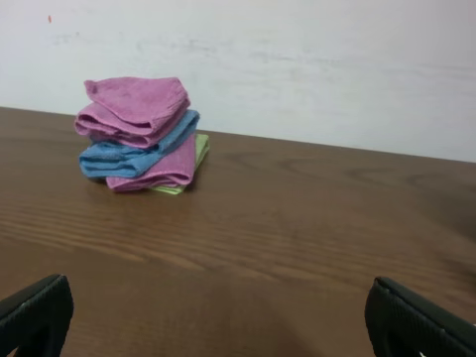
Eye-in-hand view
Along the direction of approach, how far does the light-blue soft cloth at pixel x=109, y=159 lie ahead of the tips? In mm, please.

305

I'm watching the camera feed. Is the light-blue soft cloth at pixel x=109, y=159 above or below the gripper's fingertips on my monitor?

above

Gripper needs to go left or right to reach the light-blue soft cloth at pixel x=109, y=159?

left

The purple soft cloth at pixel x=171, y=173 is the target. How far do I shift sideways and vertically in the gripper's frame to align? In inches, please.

2.2 to the left; 4.0 down

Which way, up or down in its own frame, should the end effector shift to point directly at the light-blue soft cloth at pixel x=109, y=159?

down

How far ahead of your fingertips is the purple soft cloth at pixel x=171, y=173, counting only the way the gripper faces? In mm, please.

299

